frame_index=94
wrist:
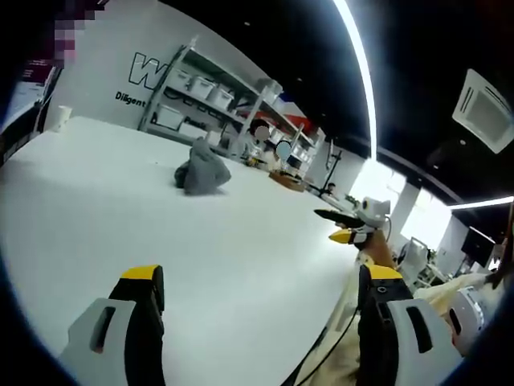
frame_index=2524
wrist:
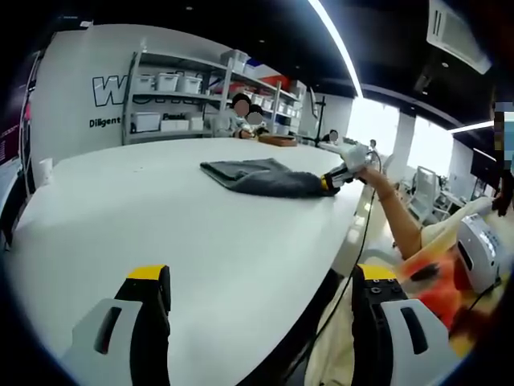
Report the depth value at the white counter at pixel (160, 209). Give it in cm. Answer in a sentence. Looking through the camera, the white counter at pixel (160, 209) is about 29.5cm away.
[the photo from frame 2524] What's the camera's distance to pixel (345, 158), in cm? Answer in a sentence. The depth of pixel (345, 158) is 44.1cm.
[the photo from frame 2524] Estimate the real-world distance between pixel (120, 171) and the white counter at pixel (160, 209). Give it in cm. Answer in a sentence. The white counter at pixel (160, 209) lies at a distance from pixel (120, 171) of about 33.0cm.
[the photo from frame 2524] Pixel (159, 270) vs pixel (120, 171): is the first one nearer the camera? Yes.
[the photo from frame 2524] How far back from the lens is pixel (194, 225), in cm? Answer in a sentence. The camera is separated from pixel (194, 225) by 27.5cm.
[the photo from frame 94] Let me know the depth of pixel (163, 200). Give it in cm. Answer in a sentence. Pixel (163, 200) appears at a camera distance of 31.2cm.
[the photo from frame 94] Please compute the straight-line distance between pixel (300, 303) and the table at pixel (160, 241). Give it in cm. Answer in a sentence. Between pixel (300, 303) and the table at pixel (160, 241), the distance is 22.8cm.
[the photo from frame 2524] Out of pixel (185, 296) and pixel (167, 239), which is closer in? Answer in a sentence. Between pixel (185, 296) and pixel (167, 239), the one closer to the camera is pixel (185, 296).
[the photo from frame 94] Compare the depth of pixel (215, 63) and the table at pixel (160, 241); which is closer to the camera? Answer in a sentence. Checking pixel (215, 63) against the table at pixel (160, 241), the one with less depth is the table at pixel (160, 241).
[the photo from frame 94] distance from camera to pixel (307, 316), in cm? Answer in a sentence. Pixel (307, 316) is at a depth of 19.3cm.
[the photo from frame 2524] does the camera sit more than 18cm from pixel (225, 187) Yes.
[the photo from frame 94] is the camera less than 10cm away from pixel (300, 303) No.
